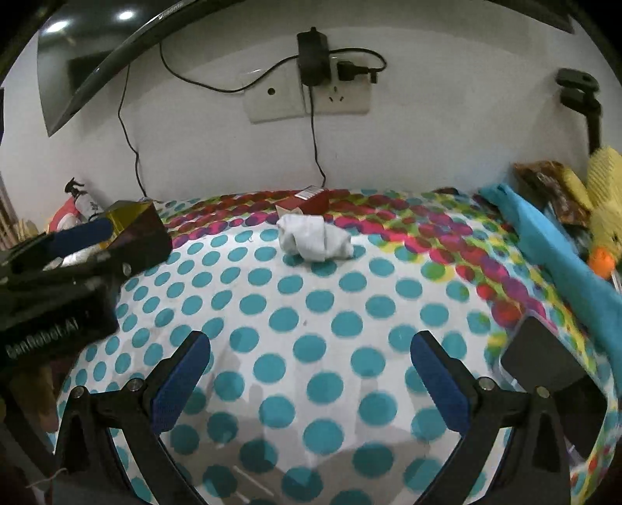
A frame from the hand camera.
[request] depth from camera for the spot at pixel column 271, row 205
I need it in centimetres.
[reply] 33.4 centimetres
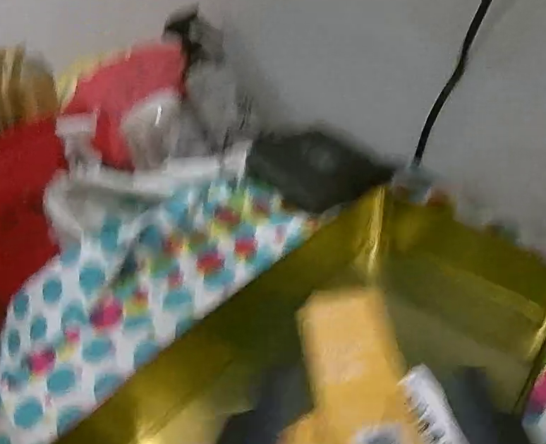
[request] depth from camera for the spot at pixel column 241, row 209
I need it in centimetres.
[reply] 37.1 centimetres
